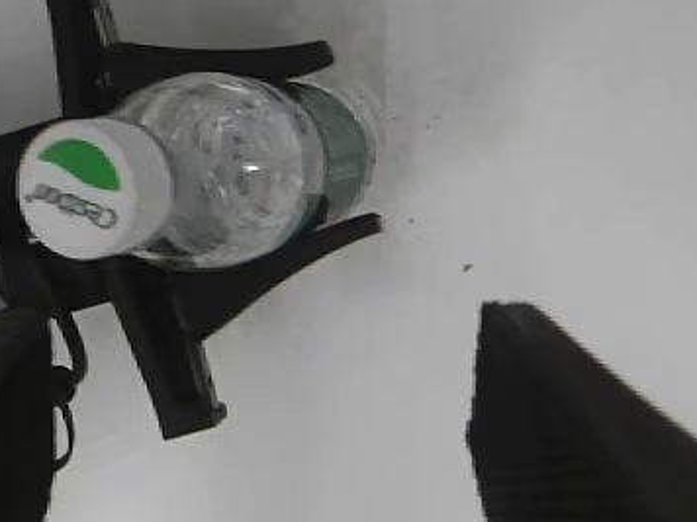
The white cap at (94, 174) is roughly 3.4 cm across.
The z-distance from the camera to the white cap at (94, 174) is 20.8 cm.
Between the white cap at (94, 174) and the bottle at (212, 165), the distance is 5.3 cm.
